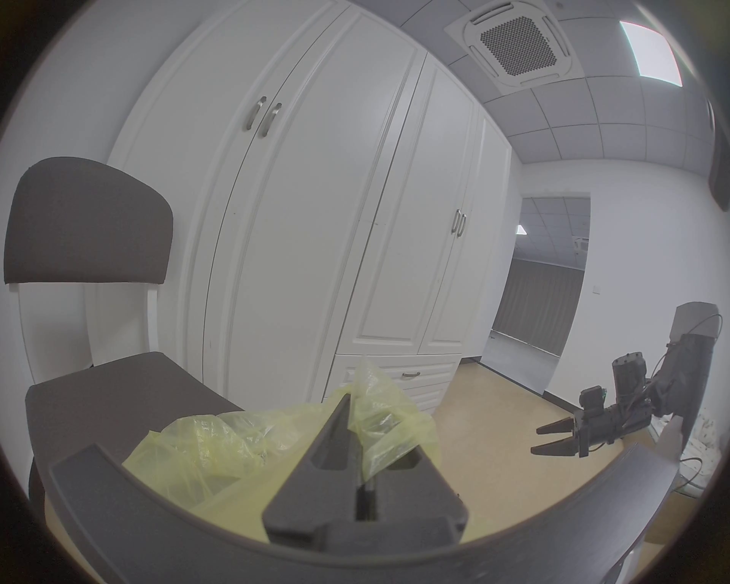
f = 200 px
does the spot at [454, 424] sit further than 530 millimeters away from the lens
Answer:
Yep
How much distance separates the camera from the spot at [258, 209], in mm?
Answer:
Around 430 millimeters
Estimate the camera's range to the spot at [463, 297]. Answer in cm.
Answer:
Around 91.5 centimeters
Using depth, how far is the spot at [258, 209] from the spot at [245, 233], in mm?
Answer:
Around 66 millimeters
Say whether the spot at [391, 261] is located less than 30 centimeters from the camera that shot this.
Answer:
Nope
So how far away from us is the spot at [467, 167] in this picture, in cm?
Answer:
Around 73.0 centimeters
